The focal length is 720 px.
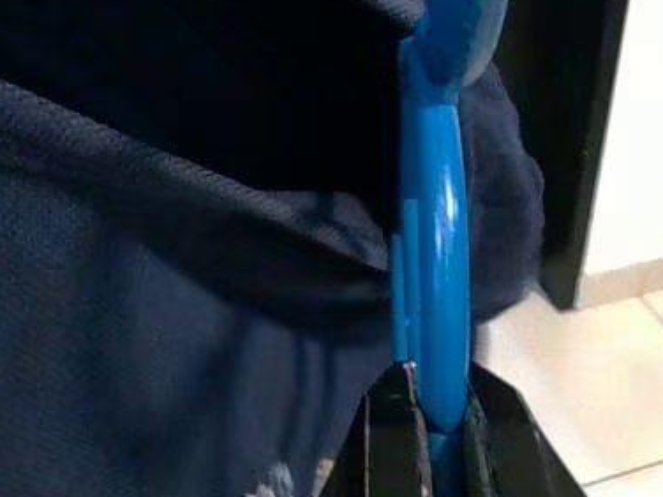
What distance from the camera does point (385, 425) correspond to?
8.3 cm

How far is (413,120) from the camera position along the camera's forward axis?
0.325ft

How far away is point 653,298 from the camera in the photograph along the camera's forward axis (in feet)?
3.780

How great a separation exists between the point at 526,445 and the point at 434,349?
16mm

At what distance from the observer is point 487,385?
0.093 meters

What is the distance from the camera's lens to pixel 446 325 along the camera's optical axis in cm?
8.9

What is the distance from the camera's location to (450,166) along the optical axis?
9.5 centimetres

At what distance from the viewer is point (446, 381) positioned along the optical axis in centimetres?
8.7

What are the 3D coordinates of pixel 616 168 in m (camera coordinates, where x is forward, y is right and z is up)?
(1.042, 0.424, 0.120)

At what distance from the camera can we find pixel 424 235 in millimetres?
92

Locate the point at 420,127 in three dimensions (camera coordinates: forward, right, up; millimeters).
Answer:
(97, 12, 16)

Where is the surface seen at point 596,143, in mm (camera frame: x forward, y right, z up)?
(1012, 383, 151)

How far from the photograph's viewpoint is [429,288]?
0.296 feet
